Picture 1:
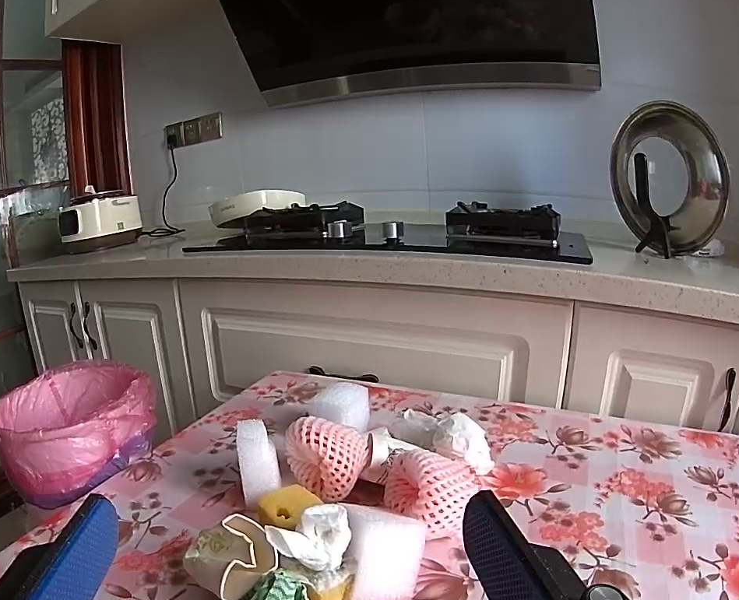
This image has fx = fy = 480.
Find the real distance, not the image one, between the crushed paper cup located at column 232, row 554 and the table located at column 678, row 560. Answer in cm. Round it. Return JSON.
{"answer_cm": 41}
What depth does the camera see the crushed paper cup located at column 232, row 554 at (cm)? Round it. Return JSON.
{"answer_cm": 33}
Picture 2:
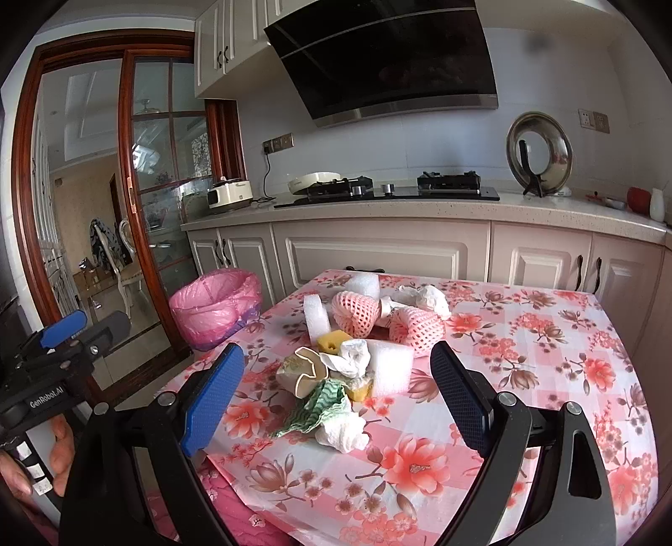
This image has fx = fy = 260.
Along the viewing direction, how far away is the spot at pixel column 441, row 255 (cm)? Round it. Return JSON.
{"answer_cm": 66}
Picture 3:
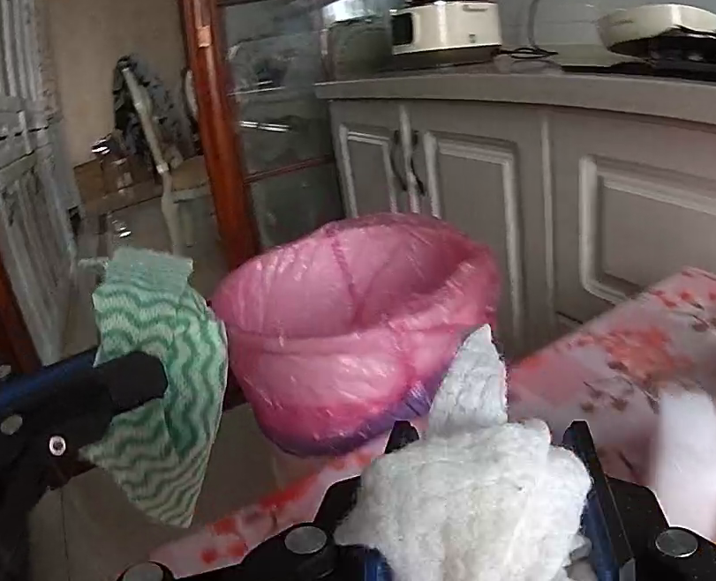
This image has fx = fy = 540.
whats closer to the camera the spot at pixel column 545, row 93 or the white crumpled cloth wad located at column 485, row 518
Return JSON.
{"answer": "white crumpled cloth wad located at column 485, row 518"}
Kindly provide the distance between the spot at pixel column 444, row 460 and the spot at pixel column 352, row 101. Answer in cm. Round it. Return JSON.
{"answer_cm": 122}
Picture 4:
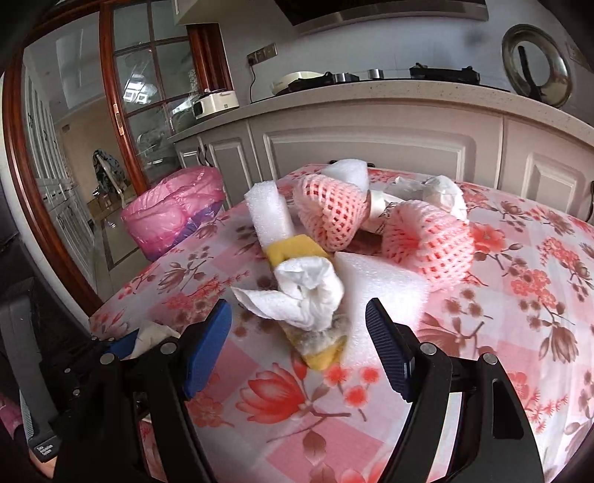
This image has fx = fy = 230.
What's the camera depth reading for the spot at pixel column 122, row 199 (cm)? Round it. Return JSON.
{"answer_cm": 201}
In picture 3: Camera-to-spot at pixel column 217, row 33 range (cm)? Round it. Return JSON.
{"answer_cm": 129}
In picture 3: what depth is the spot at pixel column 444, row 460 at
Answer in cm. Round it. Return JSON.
{"answer_cm": 9}
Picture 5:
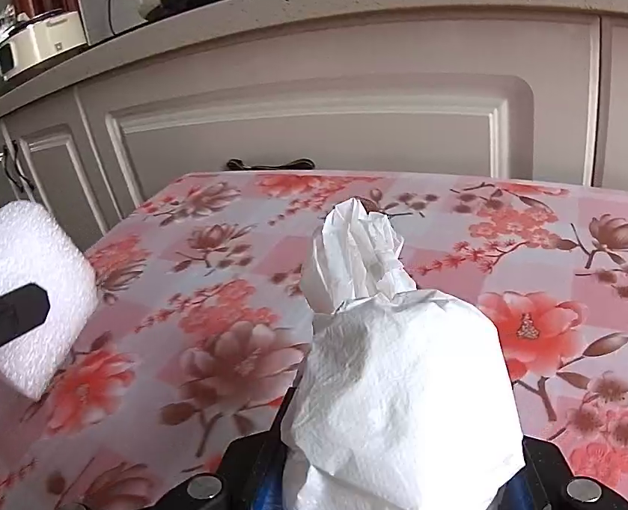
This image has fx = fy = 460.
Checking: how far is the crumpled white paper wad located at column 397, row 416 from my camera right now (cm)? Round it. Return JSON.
{"answer_cm": 8}
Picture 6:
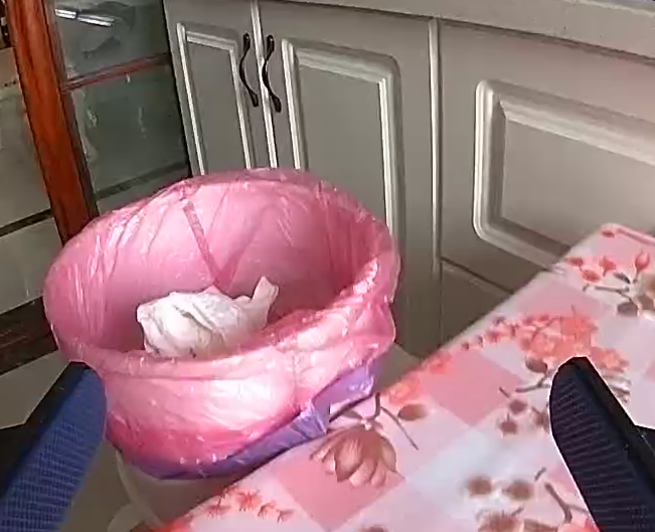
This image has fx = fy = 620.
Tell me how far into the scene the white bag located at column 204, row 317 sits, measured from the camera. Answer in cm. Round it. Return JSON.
{"answer_cm": 42}
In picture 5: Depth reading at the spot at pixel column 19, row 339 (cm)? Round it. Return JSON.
{"answer_cm": 18}
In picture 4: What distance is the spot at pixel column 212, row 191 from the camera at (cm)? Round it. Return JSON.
{"answer_cm": 43}
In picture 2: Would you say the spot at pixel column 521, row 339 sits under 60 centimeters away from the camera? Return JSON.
{"answer": true}
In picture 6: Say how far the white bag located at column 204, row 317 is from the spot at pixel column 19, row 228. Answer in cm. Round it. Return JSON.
{"answer_cm": 187}
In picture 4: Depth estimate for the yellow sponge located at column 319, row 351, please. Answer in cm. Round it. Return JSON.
{"answer_cm": 15}
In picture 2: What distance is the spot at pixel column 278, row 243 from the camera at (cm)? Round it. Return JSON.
{"answer_cm": 96}
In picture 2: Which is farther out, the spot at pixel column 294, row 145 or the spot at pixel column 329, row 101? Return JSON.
{"answer": "spot at pixel column 294, row 145"}
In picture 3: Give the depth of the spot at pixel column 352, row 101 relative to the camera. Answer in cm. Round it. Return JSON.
{"answer_cm": 122}
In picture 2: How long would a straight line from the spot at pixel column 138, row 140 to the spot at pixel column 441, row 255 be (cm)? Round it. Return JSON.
{"answer_cm": 175}
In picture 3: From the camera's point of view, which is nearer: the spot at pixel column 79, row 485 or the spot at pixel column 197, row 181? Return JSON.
{"answer": "spot at pixel column 79, row 485"}
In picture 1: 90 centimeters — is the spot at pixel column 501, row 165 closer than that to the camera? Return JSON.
{"answer": false}
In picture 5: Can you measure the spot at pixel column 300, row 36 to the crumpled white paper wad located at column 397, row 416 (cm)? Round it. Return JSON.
{"answer_cm": 44}
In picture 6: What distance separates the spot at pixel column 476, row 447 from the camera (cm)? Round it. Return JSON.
{"answer_cm": 35}
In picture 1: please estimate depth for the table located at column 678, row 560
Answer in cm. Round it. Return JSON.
{"answer_cm": 34}
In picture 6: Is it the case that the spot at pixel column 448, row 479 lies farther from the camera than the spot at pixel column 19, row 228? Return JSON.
{"answer": false}
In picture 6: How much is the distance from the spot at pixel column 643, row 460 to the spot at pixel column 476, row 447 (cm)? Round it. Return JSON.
{"answer_cm": 28}
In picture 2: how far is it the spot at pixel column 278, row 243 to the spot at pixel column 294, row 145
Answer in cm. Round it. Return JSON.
{"answer_cm": 81}
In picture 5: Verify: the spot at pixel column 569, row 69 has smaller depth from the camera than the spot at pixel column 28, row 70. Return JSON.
{"answer": true}
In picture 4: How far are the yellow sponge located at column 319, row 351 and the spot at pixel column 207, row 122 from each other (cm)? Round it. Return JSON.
{"answer_cm": 96}
